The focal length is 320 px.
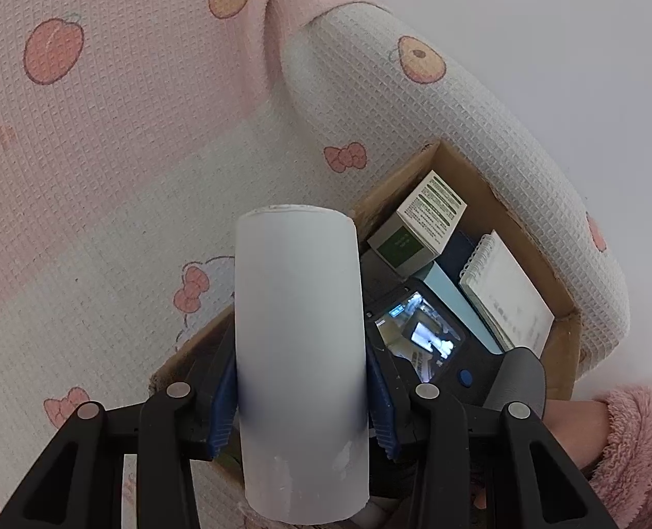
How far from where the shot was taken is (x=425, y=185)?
0.255 m

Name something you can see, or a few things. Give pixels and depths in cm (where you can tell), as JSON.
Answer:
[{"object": "pink sleeve", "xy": [649, 448]}, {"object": "white paper tube", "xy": [299, 346], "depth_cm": 9.1}, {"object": "open cardboard box", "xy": [567, 346], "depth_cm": 25.6}, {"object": "spiral notebook", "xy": [510, 299], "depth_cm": 25.7}]

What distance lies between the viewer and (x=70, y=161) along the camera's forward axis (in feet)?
0.770

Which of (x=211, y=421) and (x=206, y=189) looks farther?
(x=206, y=189)

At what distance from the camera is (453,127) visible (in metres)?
0.264

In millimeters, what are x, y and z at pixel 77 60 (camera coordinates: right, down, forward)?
(-236, -193, 182)

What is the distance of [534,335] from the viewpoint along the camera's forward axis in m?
0.259

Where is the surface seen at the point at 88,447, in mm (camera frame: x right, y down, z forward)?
(-56, 45, 50)

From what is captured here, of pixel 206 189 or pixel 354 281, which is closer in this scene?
pixel 354 281

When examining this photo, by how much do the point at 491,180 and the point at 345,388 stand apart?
260mm

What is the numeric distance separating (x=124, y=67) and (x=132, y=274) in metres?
0.219

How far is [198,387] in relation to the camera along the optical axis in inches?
3.16

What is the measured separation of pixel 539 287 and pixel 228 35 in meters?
0.437

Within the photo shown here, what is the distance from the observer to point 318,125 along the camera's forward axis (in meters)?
0.339

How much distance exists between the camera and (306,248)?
0.319 feet

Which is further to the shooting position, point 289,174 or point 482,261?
point 289,174

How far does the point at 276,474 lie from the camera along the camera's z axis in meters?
0.085

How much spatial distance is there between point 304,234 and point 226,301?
0.244 metres
